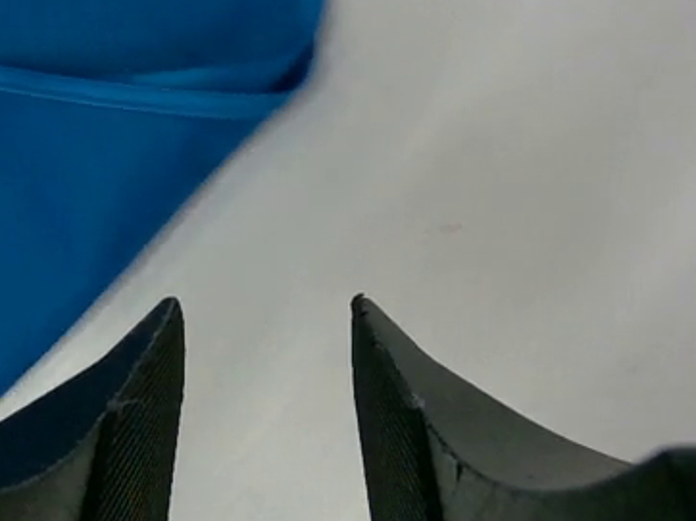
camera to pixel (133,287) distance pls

roughly 0.281 m

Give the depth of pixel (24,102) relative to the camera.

roughly 0.255 m

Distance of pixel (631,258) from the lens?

roughly 0.321 m

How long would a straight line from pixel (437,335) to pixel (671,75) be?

roughly 0.139 m

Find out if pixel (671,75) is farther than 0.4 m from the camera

nope

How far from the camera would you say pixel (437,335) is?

roughly 0.311 m

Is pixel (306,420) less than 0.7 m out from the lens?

yep

